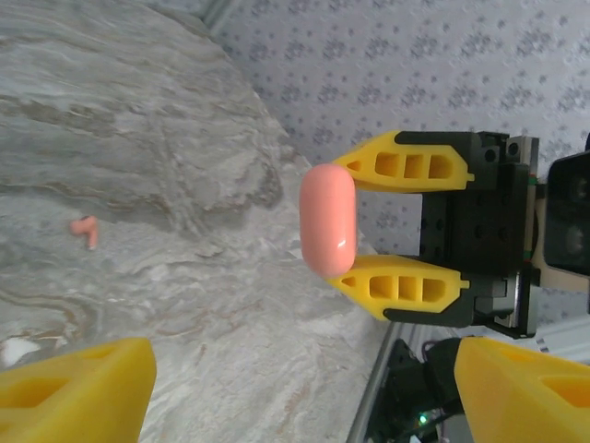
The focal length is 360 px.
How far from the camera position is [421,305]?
0.165 metres

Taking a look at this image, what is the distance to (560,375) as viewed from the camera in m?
0.072

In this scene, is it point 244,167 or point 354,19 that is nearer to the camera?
point 244,167

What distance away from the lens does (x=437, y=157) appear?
0.162 m

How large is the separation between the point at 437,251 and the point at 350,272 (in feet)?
0.238

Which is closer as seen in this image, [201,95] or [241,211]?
[241,211]

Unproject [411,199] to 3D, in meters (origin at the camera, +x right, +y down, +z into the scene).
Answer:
(0.235, -0.047, 0.757)

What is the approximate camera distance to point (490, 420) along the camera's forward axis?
0.261 ft

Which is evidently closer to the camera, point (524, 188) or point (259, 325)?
point (524, 188)

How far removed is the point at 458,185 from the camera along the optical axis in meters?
0.160

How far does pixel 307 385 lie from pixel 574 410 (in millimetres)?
405

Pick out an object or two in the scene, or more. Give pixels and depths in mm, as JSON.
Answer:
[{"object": "pink earbud", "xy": [86, 230], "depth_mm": 332}]

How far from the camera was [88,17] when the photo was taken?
501 millimetres

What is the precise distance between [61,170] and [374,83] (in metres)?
0.572

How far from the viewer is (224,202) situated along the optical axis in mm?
497

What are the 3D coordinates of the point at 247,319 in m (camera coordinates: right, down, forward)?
(-0.060, 0.113, 0.418)

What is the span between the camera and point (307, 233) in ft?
0.436

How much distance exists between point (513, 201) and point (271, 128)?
1.957ft
